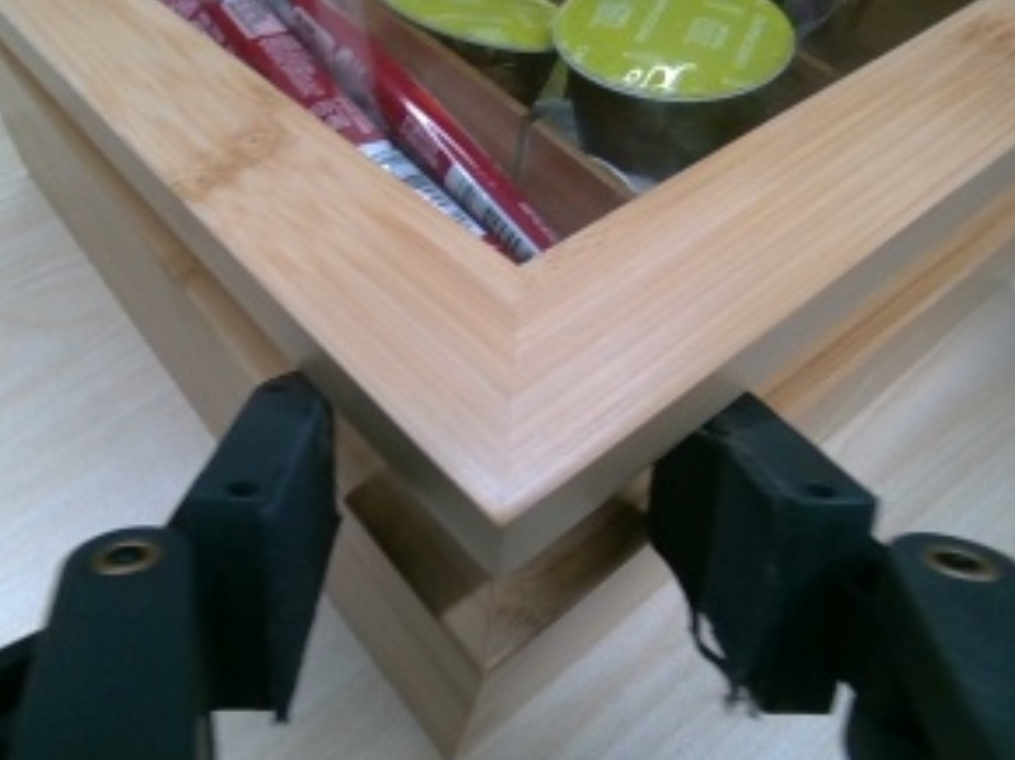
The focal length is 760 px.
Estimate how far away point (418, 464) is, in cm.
7.6
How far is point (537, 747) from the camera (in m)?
0.16
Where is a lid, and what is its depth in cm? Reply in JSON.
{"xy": [666, 33], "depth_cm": 16.7}
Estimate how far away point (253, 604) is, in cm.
7.2
